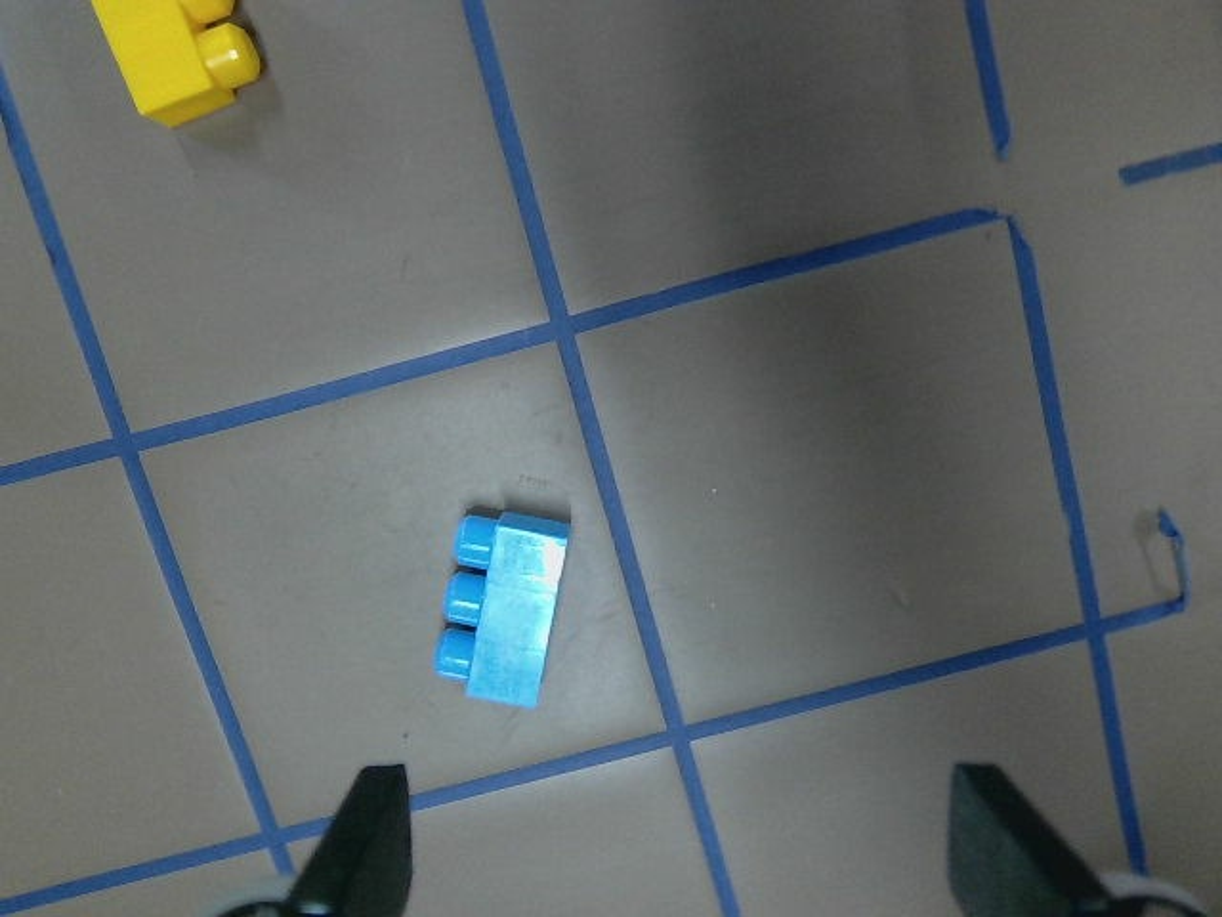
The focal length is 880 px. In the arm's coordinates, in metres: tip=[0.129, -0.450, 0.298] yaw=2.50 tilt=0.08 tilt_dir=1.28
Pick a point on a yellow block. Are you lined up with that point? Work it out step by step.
Yellow block: at (184, 65)
Going straight down, the gripper lands at: (623, 464)
Gap right in the picture ~ -0.196 m
Gap up in the picture ~ 0.189 m
Picture right, in the arm's axes = (cos(yaw), sin(yaw)) = (cos(2.50), sin(2.50)) = (-0.801, 0.598)
Picture up, in the arm's axes = (-sin(yaw), cos(yaw)) = (-0.598, -0.801)
Move = gap right * picture right + gap up * picture up = -0.196 * (-0.801, 0.598) + 0.189 * (-0.598, -0.801) = (0.044, -0.269) m
Target = tip + move = (0.129, -0.450) + (0.044, -0.269) = (0.173, -0.719) m
Length of the move = sqrt(0.044**2 + (-0.269)**2) = 0.273 m
Lined up (within 0.02 m)? 0.273 >= 0.02, so no
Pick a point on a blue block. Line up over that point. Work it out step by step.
Blue block: at (503, 606)
Going straight down, the gripper lands at: (623, 464)
Gap right in the picture ~ -0.062 m
Gap up in the picture ~ -0.069 m
Picture right, in the arm's axes = (cos(yaw), sin(yaw)) = (cos(2.50), sin(2.50)) = (-0.801, 0.598)
Picture up, in the arm's axes = (-sin(yaw), cos(yaw)) = (-0.598, -0.801)
Move = gap right * picture right + gap up * picture up = -0.062 * (-0.801, 0.598) + (-0.069) * (-0.598, -0.801) = (0.091, 0.018) m
Target = tip + move = (0.129, -0.450) + (0.091, 0.018) = (0.220, -0.432) m
Length of the move = sqrt(0.091**2 + 0.018**2) = 0.093 m
Lined up to begin with (within 0.02 m)? 0.093 >= 0.02, so no
